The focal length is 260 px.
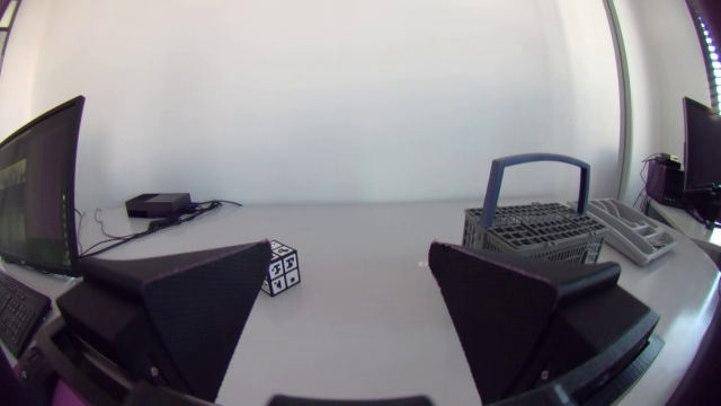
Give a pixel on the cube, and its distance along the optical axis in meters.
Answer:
(279, 268), 0.354 meters

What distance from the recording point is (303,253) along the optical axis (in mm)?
492

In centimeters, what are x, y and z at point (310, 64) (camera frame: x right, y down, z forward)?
(-12.2, -36.6, 72.0)

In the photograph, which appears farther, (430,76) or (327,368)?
(430,76)

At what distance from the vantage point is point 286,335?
270mm

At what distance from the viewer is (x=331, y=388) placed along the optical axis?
0.194 metres

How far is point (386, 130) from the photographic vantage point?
30.25 inches

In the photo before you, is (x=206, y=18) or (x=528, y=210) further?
(x=206, y=18)

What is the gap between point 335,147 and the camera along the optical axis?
2.551ft

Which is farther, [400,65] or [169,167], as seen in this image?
[169,167]

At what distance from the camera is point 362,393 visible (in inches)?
7.43

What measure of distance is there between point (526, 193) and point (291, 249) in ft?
2.947

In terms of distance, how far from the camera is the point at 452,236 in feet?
1.783

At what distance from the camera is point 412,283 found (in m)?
0.380

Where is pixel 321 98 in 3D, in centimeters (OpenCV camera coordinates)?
(-8.6, -26.0, 74.5)

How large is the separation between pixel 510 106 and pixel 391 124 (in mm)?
455

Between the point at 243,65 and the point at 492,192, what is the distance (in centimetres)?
78.2

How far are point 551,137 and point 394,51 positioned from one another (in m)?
0.704
